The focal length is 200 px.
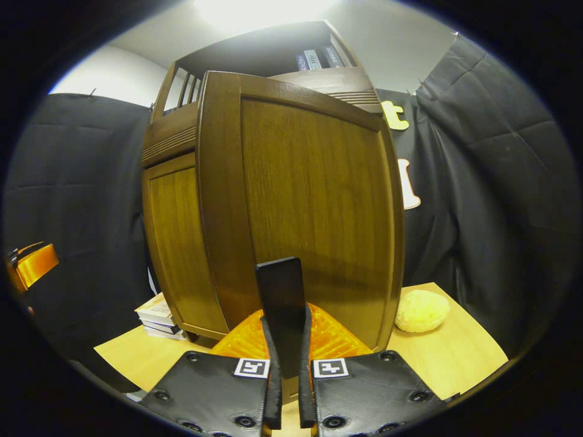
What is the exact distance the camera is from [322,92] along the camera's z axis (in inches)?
11.30

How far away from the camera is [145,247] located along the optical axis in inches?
35.98

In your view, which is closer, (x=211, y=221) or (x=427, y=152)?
(x=211, y=221)

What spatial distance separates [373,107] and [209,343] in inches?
30.59

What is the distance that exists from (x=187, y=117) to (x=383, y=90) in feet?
4.83

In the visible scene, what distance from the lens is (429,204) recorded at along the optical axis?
3.192ft

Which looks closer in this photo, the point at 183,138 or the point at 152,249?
the point at 183,138

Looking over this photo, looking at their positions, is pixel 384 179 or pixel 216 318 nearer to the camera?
pixel 384 179

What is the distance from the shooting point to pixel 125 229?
31.97 inches

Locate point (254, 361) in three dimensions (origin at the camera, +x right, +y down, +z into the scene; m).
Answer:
(-0.016, 0.069, 0.062)

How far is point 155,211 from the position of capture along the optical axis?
0.39m

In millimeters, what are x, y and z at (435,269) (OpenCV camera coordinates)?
(885, 345, 927)

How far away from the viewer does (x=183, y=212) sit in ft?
1.21

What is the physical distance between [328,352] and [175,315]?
550mm

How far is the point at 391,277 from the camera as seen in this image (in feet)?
0.94

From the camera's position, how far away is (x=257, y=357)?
2.70 inches

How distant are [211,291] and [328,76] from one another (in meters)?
0.56
